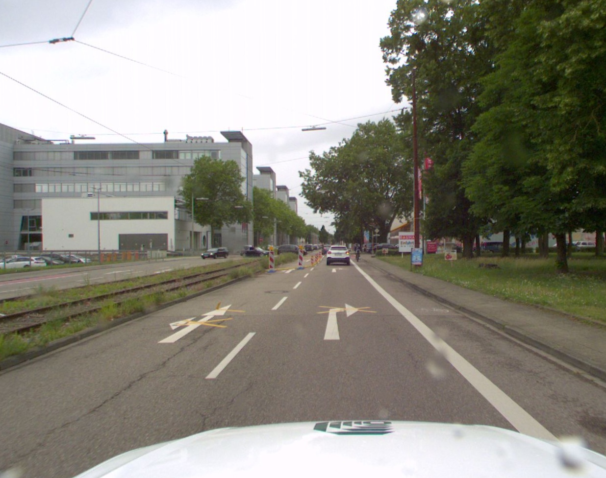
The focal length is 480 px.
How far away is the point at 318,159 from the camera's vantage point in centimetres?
7416

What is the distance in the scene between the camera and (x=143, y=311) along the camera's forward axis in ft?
37.3

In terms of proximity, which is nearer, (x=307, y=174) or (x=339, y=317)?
(x=339, y=317)

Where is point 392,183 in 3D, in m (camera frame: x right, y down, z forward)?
(13.60, -8.16, 70.16)

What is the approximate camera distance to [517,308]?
10.3m

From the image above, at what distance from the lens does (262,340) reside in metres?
8.04

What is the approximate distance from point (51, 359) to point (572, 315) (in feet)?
28.8

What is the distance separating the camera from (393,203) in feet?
241

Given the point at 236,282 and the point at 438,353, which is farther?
the point at 236,282

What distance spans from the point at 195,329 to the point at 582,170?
15.1 metres

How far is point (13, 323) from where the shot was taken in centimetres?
1176

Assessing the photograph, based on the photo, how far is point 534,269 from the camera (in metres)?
22.8

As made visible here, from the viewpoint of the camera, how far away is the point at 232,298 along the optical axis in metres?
15.2

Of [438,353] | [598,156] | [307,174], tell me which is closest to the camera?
[438,353]

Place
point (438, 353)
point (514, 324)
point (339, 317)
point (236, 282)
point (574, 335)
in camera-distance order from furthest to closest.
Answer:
point (236, 282) → point (339, 317) → point (514, 324) → point (574, 335) → point (438, 353)

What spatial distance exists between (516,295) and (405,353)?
647 centimetres

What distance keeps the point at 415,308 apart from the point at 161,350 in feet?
21.8

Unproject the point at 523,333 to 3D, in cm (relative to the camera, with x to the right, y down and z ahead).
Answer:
(367, 155, 757)

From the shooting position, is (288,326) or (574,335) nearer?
(574,335)

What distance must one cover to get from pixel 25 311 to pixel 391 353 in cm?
1110

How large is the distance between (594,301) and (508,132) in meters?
13.5

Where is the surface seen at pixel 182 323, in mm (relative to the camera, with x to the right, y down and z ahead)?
(-2431, 1728, 10055)

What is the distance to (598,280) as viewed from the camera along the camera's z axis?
58.5 feet
